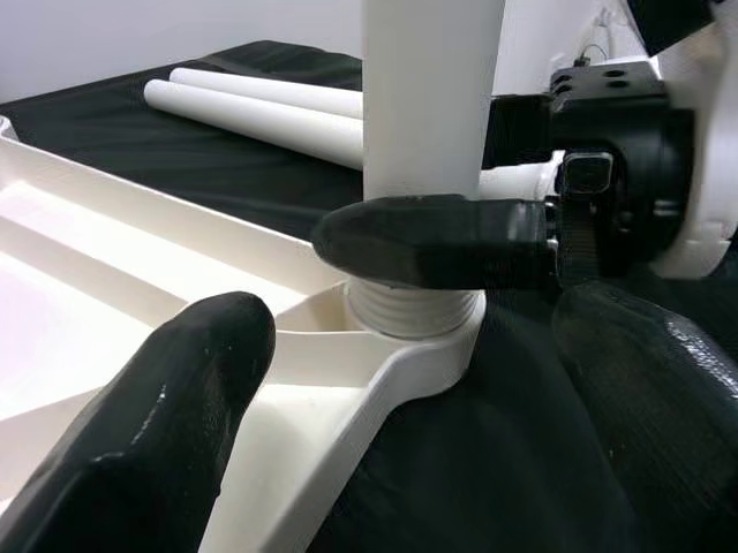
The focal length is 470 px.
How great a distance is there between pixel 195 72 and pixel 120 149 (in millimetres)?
99

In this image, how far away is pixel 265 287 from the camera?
0.700 ft

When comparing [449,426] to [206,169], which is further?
[206,169]

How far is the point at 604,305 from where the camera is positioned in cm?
8.2

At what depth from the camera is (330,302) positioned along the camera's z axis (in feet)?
0.58

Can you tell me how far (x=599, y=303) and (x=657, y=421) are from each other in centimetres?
2.4

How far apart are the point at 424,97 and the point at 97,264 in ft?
0.58

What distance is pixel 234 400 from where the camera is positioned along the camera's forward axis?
7.9 cm

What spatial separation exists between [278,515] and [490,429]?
3.29 inches

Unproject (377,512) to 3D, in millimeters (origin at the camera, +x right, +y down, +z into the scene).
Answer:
(1, 74, 147)

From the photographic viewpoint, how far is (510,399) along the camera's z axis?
176 millimetres

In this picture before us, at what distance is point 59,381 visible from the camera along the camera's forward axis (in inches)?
7.01

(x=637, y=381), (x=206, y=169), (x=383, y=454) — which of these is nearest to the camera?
(x=637, y=381)

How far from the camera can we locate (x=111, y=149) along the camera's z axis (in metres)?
0.36

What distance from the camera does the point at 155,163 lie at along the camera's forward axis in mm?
336

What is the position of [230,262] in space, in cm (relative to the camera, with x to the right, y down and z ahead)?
(-7.0, -0.6, 22.9)

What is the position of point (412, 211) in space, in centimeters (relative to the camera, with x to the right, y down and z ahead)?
(1.0, -1.7, 12.3)

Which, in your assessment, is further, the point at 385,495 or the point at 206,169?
the point at 206,169

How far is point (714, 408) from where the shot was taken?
0.06 m

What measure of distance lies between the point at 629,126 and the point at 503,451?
0.11 metres

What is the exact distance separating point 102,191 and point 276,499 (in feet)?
0.67

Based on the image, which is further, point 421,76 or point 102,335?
point 102,335

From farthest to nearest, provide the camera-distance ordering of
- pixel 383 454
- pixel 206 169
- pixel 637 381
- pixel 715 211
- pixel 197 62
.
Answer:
pixel 197 62 → pixel 206 169 → pixel 383 454 → pixel 715 211 → pixel 637 381
